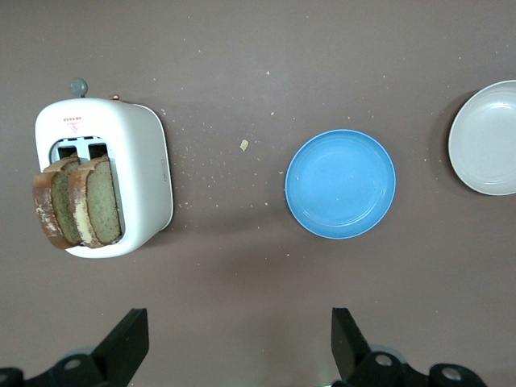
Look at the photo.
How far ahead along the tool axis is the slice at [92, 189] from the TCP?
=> 20.9 cm more.
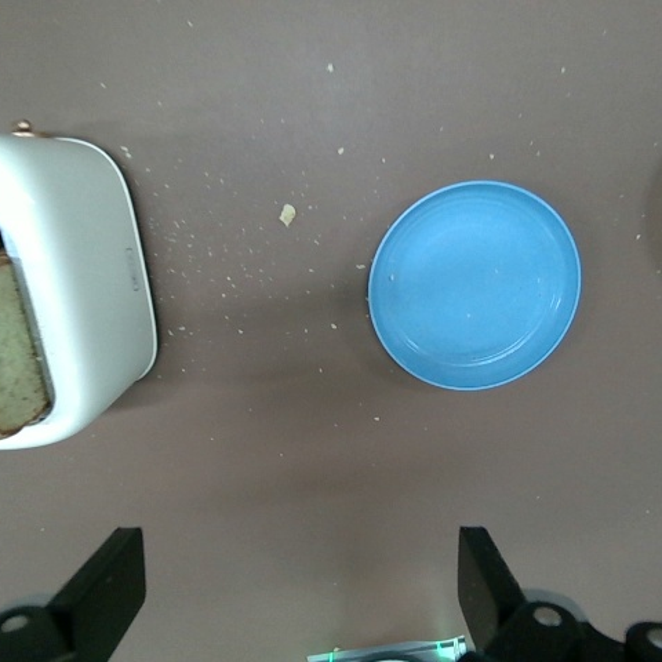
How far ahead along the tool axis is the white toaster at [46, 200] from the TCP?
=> 20.0 cm more.
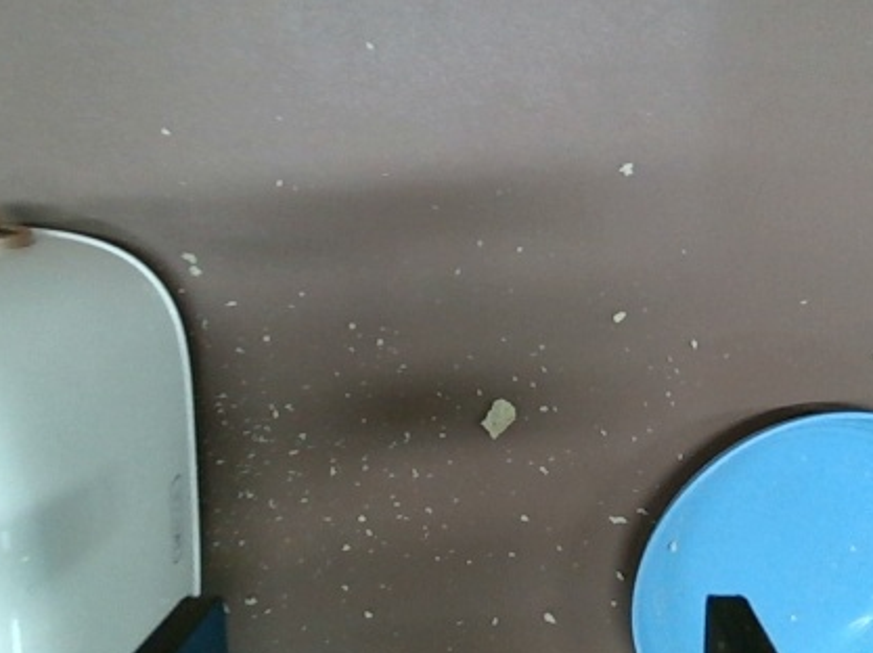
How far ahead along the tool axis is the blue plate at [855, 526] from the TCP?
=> 25.5 cm more.
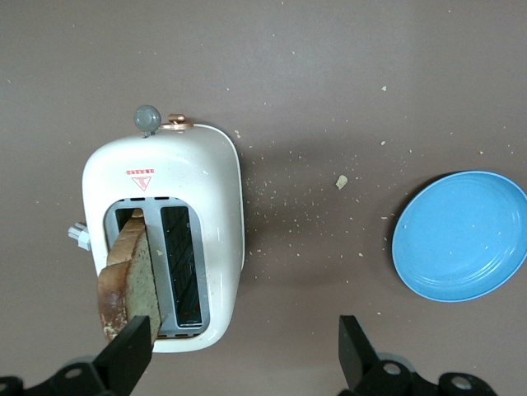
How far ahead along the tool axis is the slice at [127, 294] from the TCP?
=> 7.3 cm more.
